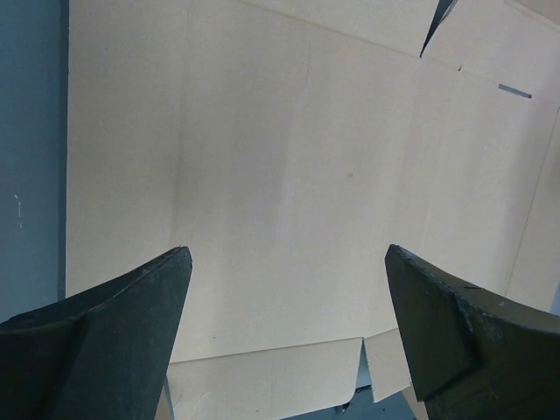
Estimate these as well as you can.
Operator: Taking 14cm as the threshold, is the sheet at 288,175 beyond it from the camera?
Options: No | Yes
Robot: Yes
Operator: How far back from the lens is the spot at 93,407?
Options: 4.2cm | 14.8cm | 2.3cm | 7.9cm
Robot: 7.9cm
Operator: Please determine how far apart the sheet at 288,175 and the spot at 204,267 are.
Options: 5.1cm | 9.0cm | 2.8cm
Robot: 9.0cm
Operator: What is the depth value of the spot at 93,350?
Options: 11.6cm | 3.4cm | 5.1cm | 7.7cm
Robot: 7.7cm
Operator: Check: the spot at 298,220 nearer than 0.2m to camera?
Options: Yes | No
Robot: No
